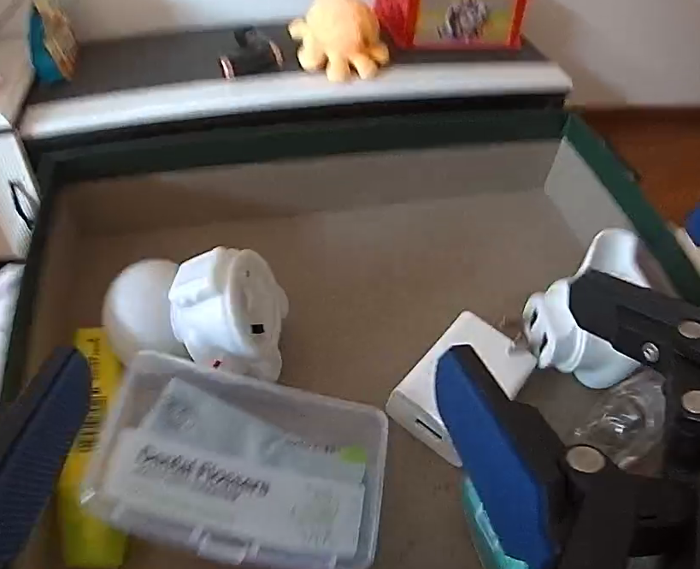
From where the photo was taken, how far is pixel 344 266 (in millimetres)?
258

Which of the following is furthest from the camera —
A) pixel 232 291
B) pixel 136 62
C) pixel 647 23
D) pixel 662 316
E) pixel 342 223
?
pixel 647 23

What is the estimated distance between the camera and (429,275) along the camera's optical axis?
0.854 feet

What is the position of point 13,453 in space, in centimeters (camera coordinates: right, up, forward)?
(-5.3, -3.0, 7.0)

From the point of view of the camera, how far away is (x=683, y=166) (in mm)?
1661

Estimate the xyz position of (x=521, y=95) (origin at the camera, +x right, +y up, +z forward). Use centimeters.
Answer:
(39.2, 39.9, 106.8)

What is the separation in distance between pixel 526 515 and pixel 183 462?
10.6 centimetres

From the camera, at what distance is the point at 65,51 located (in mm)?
914

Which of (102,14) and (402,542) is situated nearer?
(402,542)

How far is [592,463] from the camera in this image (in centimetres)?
7.9

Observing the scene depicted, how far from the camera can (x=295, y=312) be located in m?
0.24

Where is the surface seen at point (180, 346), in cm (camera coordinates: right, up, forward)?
(-5.8, -2.3, 17.6)

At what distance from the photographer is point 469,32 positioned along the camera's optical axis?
1100 millimetres

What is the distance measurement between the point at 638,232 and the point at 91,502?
252 mm

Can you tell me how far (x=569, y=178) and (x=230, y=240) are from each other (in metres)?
0.19

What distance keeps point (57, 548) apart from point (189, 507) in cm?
6.8

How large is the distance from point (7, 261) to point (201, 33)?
0.70 metres

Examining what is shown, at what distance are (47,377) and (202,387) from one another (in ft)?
0.25

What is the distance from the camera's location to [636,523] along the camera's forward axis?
0.07 m

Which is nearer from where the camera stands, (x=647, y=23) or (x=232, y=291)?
(x=232, y=291)

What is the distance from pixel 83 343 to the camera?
20.2cm

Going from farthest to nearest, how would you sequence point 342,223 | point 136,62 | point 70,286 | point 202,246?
point 136,62, point 342,223, point 202,246, point 70,286
